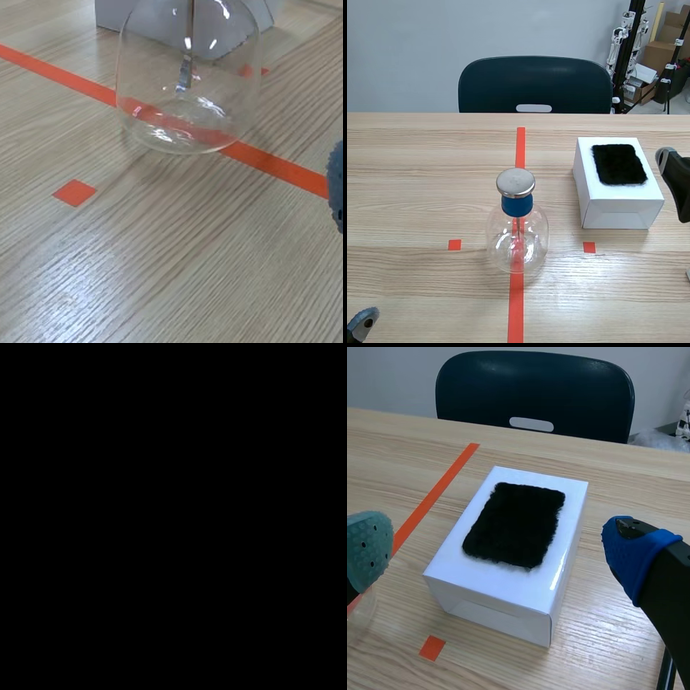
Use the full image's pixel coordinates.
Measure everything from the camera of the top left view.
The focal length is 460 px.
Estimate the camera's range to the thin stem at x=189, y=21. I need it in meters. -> approximately 0.262 meters
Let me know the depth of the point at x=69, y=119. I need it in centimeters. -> approximately 34.0 centimeters
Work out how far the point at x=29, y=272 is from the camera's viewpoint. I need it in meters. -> approximately 0.224 meters
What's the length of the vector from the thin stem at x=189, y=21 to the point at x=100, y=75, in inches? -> approximately 6.1 inches
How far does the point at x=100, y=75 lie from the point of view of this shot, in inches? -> approximately 15.7 inches
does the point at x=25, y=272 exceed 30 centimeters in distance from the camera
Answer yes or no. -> no
